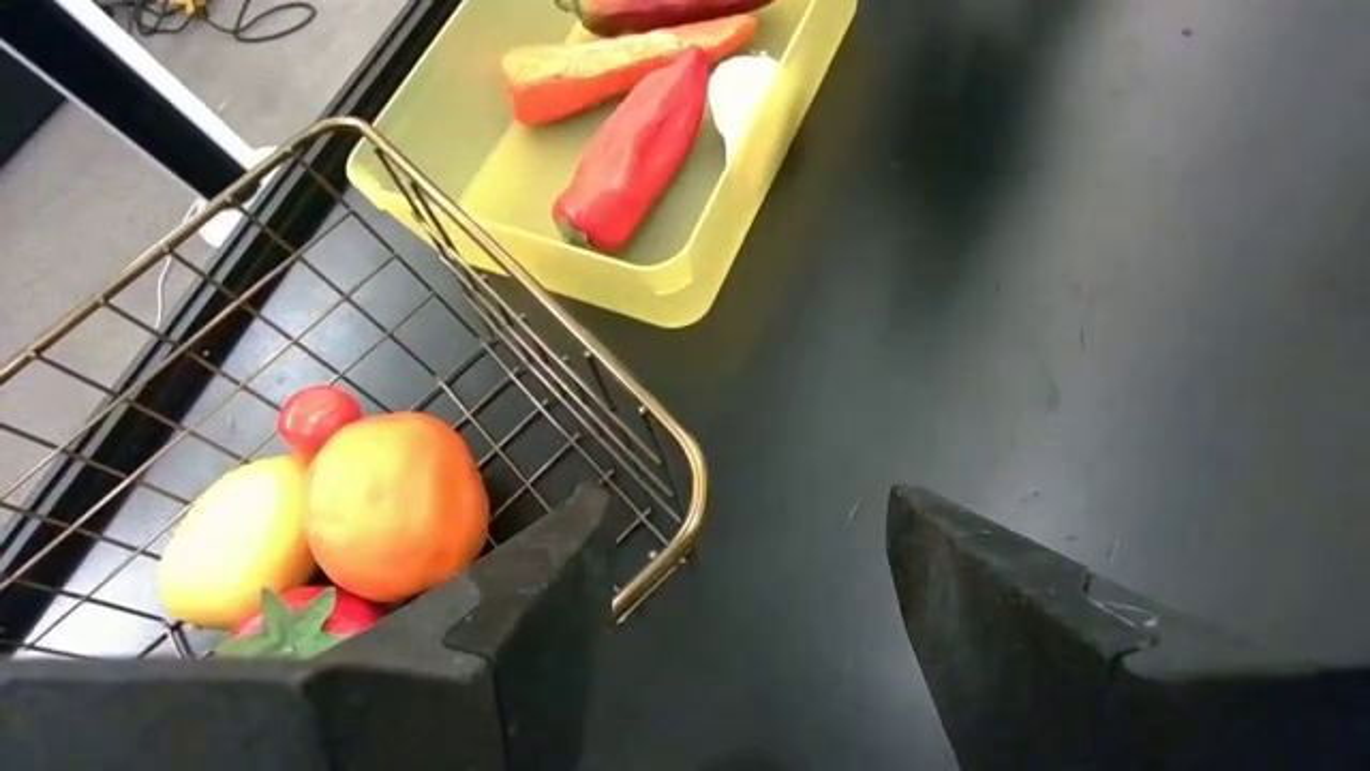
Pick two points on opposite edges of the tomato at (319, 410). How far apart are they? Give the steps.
Physical size ≈ 3.0 cm
Opposite edges: (287, 439), (344, 390)
Apparent size = √((344 - 287)² + (439 - 390)²) = 75 px
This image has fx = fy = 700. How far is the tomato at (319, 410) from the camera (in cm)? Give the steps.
Distance = focal length · physical size / apparent size = 700 · 3.0 / 75 = 28.0 cm
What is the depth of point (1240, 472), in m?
0.27
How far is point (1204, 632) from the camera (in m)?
0.06
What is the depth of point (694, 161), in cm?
37.6
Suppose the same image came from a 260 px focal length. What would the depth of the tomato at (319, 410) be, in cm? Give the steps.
Distance = focal length · physical size / apparent size = 260 · 3.0 / 75 = 10.4 cm
